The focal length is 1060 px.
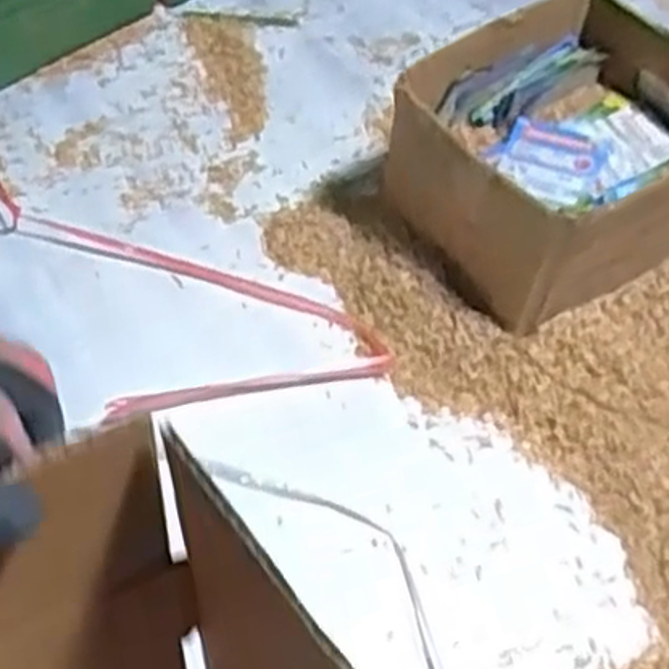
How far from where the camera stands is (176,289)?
701 millimetres

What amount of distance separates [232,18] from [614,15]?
1.003 ft

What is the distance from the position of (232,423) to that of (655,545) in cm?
25.2

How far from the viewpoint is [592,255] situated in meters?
0.65

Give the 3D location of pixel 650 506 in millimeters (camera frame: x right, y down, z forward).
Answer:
(180, 100, 639)

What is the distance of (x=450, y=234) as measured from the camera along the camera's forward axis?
684 millimetres

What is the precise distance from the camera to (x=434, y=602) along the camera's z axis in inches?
23.64

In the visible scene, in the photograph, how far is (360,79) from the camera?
0.85 meters

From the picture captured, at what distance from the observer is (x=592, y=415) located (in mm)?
668

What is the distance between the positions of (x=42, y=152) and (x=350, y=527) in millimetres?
365

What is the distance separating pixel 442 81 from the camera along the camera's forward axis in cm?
69.6

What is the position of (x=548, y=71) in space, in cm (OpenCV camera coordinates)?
(13.9, -17.5, 73.5)

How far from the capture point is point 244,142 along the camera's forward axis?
31.43 inches

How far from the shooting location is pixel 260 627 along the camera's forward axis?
1.671ft

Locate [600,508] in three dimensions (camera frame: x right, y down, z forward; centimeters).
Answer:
(15.3, 10.3, 64.4)
